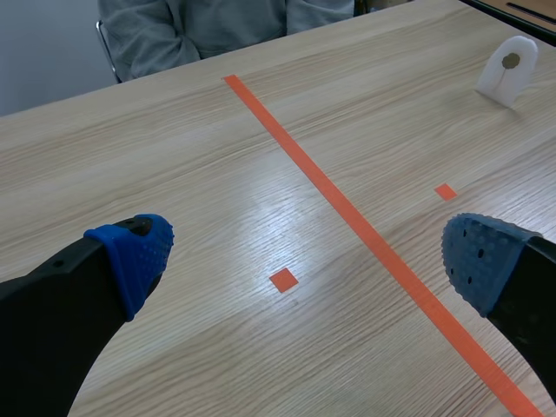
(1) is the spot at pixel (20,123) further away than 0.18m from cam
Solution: Yes
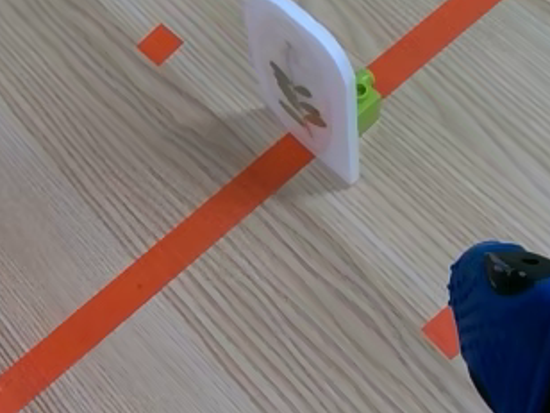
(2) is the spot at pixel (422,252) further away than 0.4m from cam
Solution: No
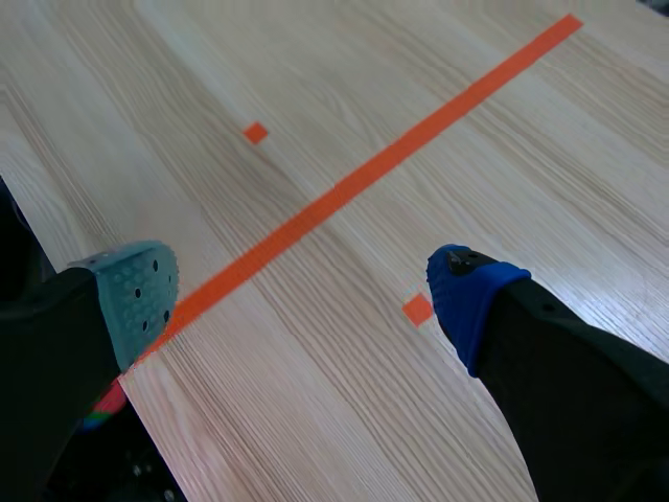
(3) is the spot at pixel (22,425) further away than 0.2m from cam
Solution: No
